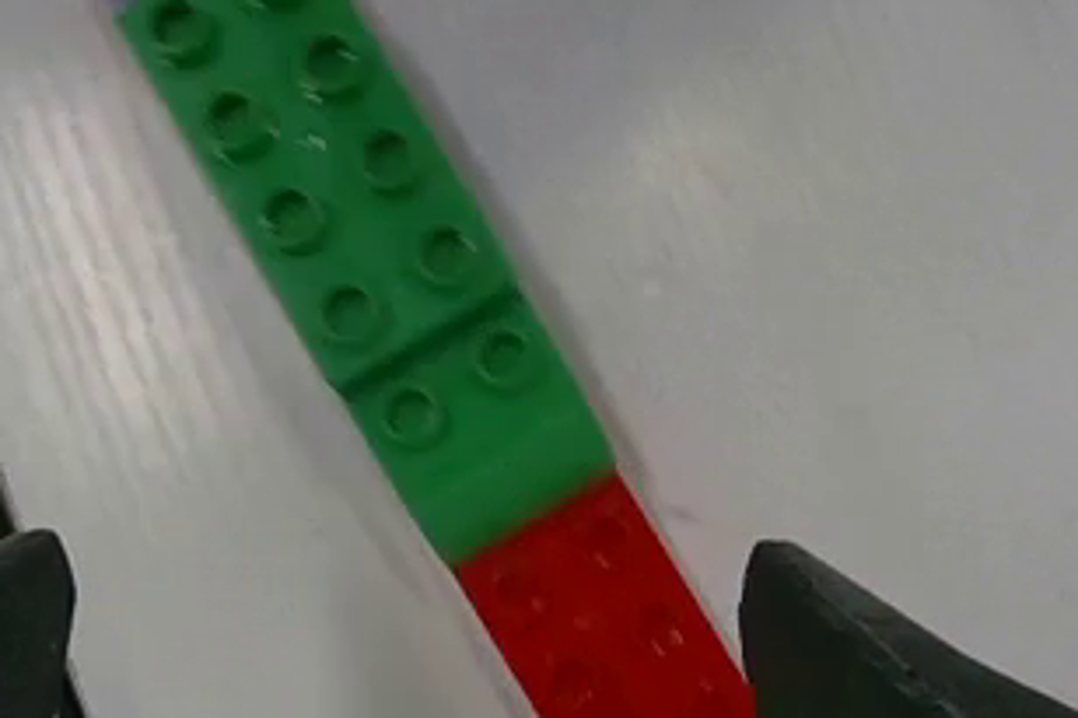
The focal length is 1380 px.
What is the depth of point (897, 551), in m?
0.24
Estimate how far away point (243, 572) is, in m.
0.24
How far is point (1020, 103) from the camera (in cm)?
24.0
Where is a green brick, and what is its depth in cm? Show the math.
Location: (344, 197)
Edge pixels: (227, 206), (407, 97)
Size in pixels = √((407 - 227)² + (206 - 97)²) = 210 px
Physical size ≈ 3.1 cm
Depth = focal length · physical size / size in pixels = 1380 · 3.1 / 210 = 20.4 cm
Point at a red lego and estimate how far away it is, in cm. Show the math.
Location: (624, 670)
Edge pixels: (530, 696), (695, 596)
Size in pixels = √((695 - 530)² + (696 - 596)²) = 193 px
Physical size ≈ 3.1 cm
Depth = focal length · physical size / size in pixels = 1380 · 3.1 / 193 = 22.2 cm
